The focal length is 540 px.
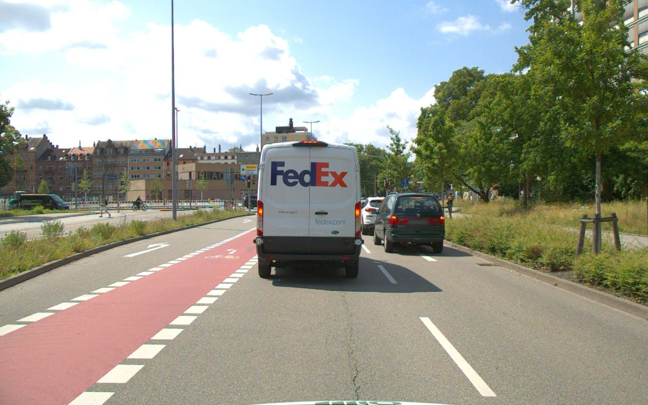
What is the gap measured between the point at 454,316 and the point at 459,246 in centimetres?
1068

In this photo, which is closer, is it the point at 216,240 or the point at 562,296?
the point at 562,296

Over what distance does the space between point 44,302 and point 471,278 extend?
758 cm

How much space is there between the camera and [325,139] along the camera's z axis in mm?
9931

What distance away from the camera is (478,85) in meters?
79.8

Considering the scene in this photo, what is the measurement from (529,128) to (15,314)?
101 feet

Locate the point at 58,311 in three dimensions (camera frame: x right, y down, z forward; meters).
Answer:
(-3.58, 1.42, 7.20)

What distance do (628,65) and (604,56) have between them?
0.83 metres

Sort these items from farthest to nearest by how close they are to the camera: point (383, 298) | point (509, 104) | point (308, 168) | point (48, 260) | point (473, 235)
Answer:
point (509, 104)
point (473, 235)
point (48, 260)
point (308, 168)
point (383, 298)

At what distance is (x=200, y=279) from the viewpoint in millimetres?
10369

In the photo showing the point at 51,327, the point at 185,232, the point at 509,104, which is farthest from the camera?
the point at 509,104

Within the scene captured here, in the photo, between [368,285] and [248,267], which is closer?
[368,285]

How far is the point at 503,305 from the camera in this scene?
8.08 meters

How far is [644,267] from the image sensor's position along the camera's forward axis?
8.02 m

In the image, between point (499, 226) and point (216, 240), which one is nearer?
point (499, 226)

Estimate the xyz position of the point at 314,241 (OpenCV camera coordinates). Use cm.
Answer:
(-27, 73, 977)

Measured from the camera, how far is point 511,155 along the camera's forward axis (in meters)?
37.9

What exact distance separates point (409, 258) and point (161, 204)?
68.8 metres

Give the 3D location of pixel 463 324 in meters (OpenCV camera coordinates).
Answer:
(1.70, 1.52, 6.91)

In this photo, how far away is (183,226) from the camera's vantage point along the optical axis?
2624 cm

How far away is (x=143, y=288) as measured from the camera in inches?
365

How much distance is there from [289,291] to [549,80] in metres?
6.24

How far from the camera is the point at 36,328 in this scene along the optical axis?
20.9ft
